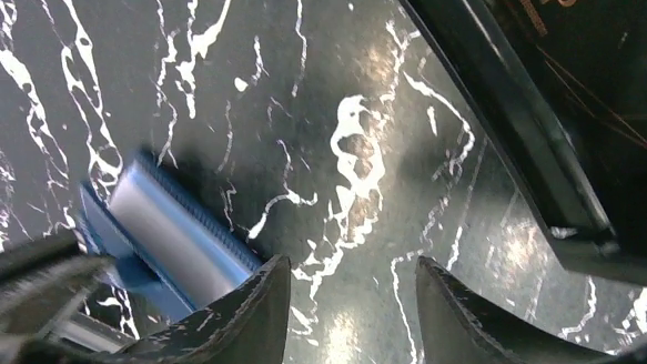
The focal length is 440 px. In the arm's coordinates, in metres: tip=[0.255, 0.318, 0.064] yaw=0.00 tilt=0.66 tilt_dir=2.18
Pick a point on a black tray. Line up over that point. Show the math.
Black tray: pixel (578, 59)
Where the gripper would land: (403, 219)
Offset right in the picture ~ 0.061 m
Offset up in the picture ~ 0.068 m
Picture right, in the arm's axes = (cos(yaw), sin(yaw)) = (cos(0.00), sin(0.00)) = (1.000, 0.000)
Picture up, in the arm's axes = (-sin(yaw), cos(yaw)) = (0.000, 1.000)
Move = offset right * picture right + offset up * picture up = 0.061 * (1.000, 0.000) + 0.068 * (0.000, 1.000) = (0.061, 0.068) m
Target = tip + move = (0.255, 0.318) + (0.061, 0.068) = (0.316, 0.386) m
Length of the move = sqrt(0.061**2 + 0.068**2) = 0.091 m
Lined up before the move (within 0.02 m)? 0.091 >= 0.02, so no
